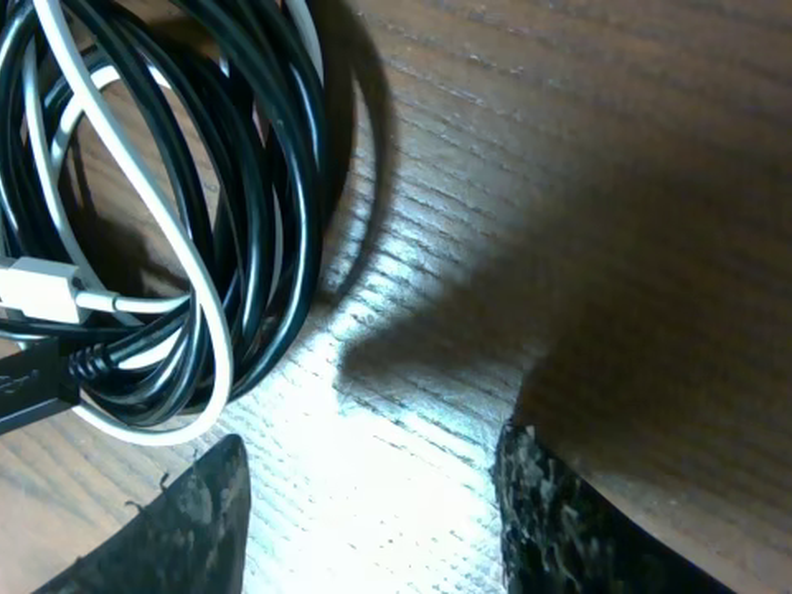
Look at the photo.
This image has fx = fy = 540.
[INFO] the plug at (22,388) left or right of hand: left
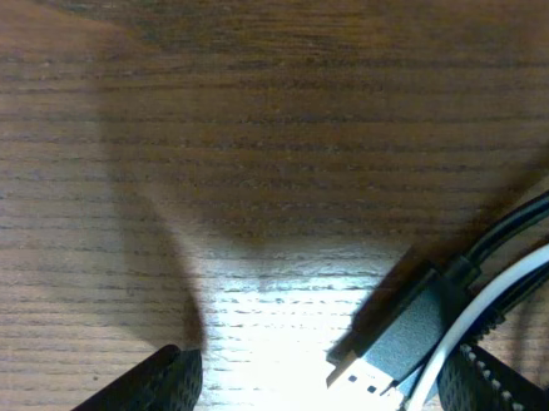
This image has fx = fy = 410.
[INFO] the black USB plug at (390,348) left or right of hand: right
